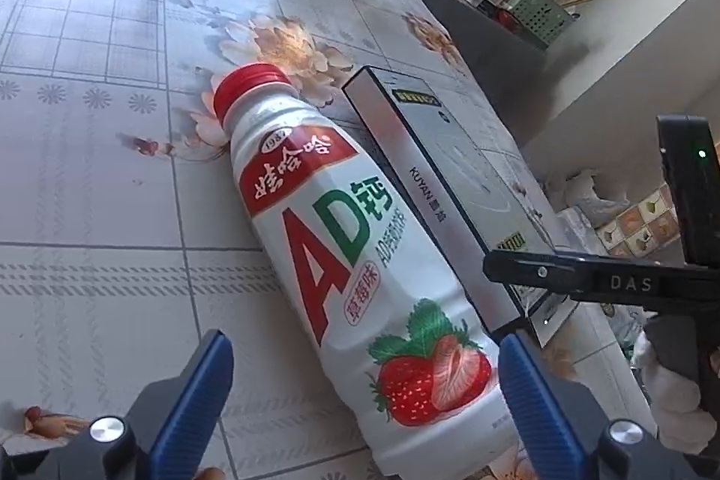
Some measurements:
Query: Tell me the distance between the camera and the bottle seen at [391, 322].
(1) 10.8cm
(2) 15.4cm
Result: (2)
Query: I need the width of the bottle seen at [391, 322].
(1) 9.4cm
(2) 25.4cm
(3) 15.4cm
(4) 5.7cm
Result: (4)
